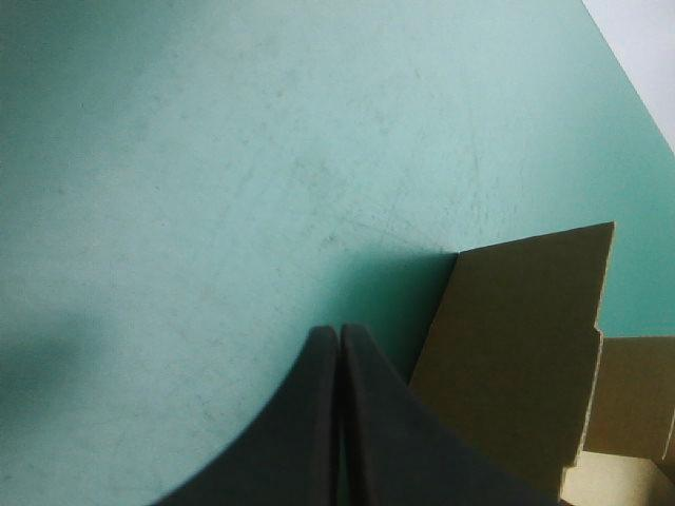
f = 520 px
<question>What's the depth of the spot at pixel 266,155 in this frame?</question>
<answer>around 263 millimeters</answer>
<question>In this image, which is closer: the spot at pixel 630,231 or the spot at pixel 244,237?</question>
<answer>the spot at pixel 244,237</answer>
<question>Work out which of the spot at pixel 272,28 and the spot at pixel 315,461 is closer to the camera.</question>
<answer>the spot at pixel 315,461</answer>
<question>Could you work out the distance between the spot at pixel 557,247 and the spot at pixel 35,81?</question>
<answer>around 252 millimeters</answer>
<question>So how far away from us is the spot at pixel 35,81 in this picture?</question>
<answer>around 200 millimeters</answer>
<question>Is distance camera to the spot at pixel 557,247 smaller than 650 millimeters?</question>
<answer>yes</answer>
